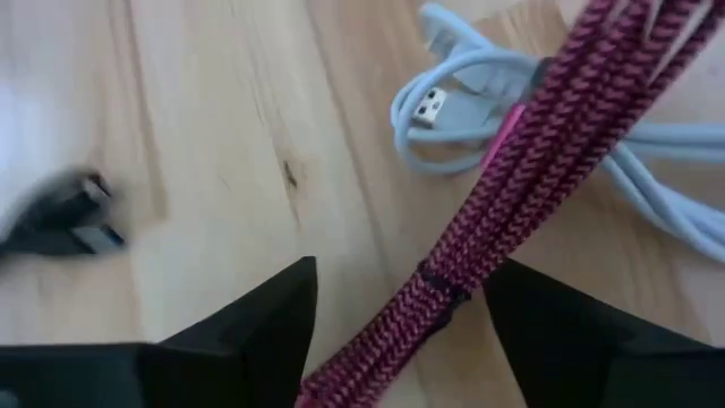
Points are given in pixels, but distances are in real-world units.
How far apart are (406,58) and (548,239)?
71 mm

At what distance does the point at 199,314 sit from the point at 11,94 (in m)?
0.141

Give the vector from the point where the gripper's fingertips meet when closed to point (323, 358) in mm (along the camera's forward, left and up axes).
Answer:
(5, 24, -28)

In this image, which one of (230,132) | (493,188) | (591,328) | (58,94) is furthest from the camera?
(58,94)

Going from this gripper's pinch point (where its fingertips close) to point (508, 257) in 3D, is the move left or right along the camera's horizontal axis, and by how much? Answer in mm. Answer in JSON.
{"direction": "right", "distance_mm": 28}

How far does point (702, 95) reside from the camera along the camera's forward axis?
96mm

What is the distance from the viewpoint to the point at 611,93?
0.251 ft

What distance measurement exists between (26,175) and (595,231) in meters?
0.218

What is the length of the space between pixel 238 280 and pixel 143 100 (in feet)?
0.276

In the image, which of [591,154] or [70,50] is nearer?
[591,154]

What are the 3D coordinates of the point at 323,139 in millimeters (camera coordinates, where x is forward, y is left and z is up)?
(123, 14, 23)

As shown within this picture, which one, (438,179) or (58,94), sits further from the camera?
(58,94)

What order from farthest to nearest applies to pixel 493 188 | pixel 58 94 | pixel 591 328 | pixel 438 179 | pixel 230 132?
pixel 58 94 → pixel 230 132 → pixel 438 179 → pixel 493 188 → pixel 591 328

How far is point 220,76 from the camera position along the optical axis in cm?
13.7

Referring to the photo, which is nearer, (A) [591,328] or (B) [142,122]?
(A) [591,328]

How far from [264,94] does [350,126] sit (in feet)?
0.117

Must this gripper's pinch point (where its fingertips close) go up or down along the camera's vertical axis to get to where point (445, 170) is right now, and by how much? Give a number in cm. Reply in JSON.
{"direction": "up", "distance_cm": 3.0}

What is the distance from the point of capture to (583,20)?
77mm

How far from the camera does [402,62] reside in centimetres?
12.0

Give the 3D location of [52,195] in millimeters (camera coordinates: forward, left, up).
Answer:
(132, 114, 4)

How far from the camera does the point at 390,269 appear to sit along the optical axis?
0.112 metres

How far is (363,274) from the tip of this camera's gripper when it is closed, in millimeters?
12

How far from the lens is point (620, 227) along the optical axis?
3.86 inches

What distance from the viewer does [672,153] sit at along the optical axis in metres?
0.092

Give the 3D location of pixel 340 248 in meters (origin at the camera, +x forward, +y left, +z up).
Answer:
(0.117, 0.008, -0.013)

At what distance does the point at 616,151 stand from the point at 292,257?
0.097 m

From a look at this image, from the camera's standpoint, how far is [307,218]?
12.1cm
